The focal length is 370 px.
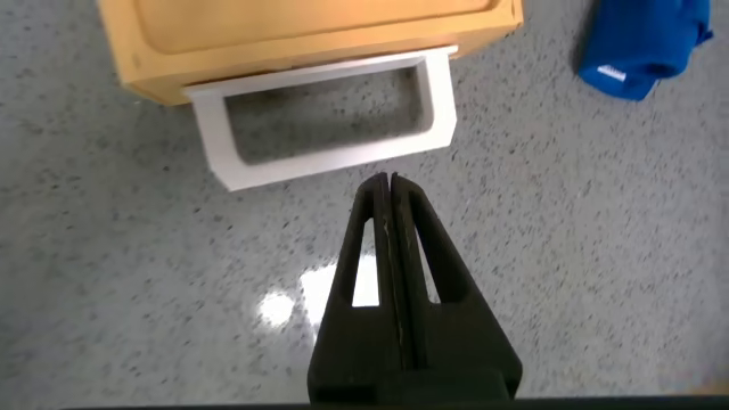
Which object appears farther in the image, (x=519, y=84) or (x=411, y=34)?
(x=519, y=84)

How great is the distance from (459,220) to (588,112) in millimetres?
140

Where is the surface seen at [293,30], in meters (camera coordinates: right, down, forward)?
(-0.029, -0.079, 0.167)

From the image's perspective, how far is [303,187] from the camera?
251 mm

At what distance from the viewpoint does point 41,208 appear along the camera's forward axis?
0.712 ft

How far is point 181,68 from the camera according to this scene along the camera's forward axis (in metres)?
0.15

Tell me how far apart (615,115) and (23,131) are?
16.44 inches

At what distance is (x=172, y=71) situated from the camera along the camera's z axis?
155 millimetres

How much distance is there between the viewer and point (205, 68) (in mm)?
158

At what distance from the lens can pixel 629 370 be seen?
0.34 metres

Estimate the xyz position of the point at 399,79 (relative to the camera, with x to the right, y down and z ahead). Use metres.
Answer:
(0.029, -0.087, 0.257)

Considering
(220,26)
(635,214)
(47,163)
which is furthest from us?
(635,214)

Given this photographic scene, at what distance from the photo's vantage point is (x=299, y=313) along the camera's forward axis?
0.26m

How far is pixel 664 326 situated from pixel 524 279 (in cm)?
16.6

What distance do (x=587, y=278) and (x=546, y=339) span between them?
64 millimetres

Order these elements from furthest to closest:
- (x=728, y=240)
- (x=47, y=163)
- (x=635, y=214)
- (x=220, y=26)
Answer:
(x=728, y=240), (x=635, y=214), (x=47, y=163), (x=220, y=26)

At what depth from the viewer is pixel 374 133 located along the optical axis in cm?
25.7

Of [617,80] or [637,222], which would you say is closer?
[617,80]

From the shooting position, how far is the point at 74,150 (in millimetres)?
217

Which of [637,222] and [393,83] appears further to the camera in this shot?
[637,222]

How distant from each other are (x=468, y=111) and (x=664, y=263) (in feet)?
0.79

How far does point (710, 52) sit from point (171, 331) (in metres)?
0.48

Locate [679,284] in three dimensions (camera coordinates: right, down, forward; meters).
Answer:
(0.300, 0.075, 0.339)
